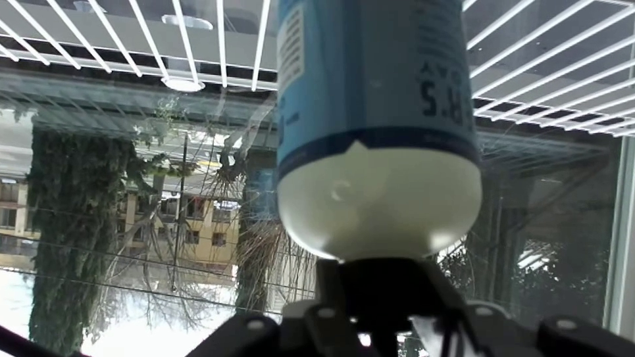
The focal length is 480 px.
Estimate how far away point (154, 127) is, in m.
0.484
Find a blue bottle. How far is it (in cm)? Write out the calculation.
Location: (374, 85)
Edge pixels: (278, 130), (474, 130)
Size in pixels = 474 − 278 = 196 px
Physical size ≈ 6.2 cm
Depth = focal length × physical size ÷ size in pixels = 480 × 6.2 ÷ 196 = 15.2 cm
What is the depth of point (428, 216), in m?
0.143
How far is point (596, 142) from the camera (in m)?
0.532
